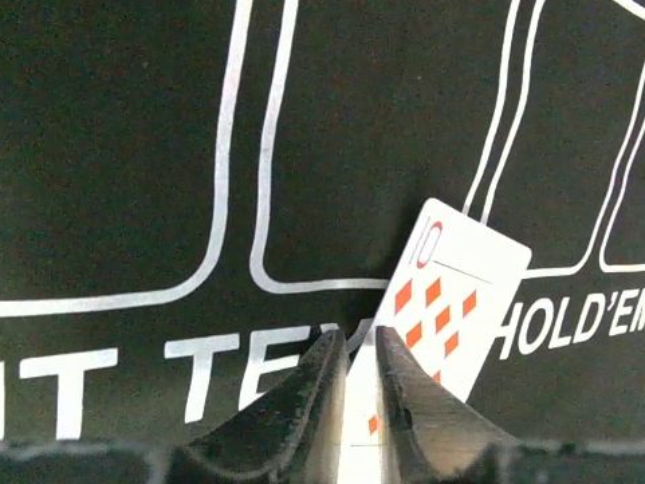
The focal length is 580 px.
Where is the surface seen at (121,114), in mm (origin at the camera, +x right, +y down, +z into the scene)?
(-35, -22, 105)

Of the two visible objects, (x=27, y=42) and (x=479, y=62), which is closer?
(x=27, y=42)

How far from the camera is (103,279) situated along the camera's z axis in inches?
4.39

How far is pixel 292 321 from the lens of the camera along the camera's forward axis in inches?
5.55

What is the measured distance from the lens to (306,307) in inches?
5.59

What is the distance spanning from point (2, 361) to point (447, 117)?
114mm

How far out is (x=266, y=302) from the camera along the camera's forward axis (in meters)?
0.14

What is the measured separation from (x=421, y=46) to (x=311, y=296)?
66 mm

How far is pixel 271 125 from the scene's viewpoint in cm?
12.2

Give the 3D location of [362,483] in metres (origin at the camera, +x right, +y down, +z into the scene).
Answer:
(0.012, 0.073, 0.170)

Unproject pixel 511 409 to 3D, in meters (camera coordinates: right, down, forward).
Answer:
(0.074, 0.065, 0.217)

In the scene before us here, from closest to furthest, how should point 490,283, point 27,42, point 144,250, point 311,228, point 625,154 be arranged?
point 27,42
point 144,250
point 311,228
point 490,283
point 625,154

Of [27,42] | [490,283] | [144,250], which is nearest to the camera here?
[27,42]

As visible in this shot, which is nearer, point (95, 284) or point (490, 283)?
point (95, 284)

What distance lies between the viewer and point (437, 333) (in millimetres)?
170

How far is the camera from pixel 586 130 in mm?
189

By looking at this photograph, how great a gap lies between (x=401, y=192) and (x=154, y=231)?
0.06 m

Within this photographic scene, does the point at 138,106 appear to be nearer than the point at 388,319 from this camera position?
Yes

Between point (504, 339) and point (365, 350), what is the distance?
0.07m

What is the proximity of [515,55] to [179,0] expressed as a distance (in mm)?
95

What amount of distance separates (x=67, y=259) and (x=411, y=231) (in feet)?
0.28

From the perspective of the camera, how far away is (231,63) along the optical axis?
11.3 cm

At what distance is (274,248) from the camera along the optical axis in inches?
5.18
